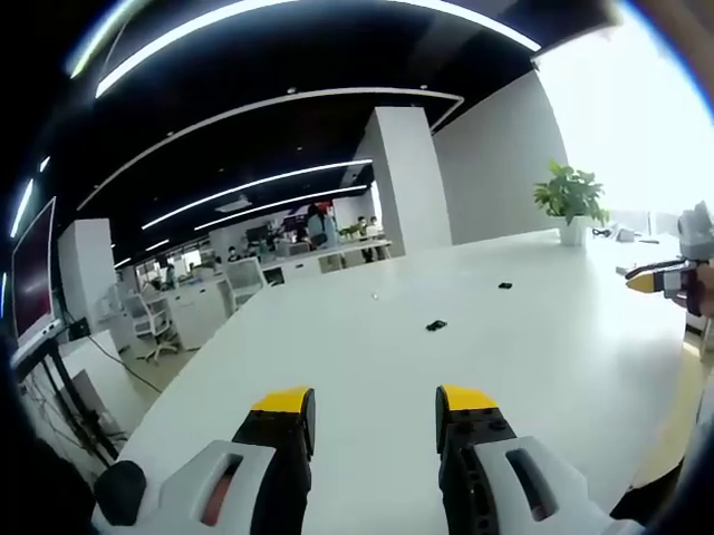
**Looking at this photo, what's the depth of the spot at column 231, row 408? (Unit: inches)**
I'd say 6.3 inches.

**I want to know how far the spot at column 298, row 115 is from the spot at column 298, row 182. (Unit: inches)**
Looks like 68.4 inches.

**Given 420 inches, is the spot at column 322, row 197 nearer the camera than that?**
Yes

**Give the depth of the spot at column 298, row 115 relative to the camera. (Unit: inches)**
That's 96.8 inches.

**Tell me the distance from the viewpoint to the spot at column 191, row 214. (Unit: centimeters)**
I'd say 360.5 centimeters.

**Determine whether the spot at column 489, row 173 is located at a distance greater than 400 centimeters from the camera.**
No

